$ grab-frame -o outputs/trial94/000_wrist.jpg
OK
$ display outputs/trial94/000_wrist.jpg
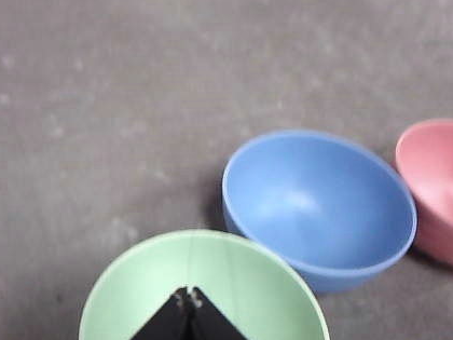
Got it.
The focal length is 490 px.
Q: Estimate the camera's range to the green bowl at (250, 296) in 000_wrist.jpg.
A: 342 mm.
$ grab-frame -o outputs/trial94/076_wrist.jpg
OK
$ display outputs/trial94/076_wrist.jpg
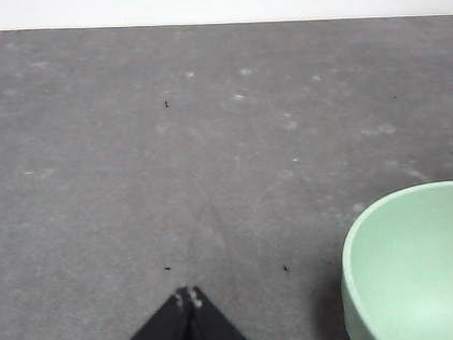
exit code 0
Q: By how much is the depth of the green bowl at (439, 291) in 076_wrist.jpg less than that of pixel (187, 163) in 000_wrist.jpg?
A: 233 mm.
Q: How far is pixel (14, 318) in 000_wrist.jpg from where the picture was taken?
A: 351 mm.
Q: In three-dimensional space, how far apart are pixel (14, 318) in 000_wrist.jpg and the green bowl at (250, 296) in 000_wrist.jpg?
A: 178 mm.
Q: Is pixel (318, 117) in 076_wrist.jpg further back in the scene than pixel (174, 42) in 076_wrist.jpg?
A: No.
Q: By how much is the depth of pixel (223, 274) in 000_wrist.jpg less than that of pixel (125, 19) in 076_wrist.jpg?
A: 400 mm.
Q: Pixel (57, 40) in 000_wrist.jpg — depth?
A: 619 mm.
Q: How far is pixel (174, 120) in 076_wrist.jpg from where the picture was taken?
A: 484 mm.
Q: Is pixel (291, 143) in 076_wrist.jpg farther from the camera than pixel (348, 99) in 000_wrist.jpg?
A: No.
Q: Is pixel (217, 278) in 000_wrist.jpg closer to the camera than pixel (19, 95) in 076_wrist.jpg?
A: Yes.
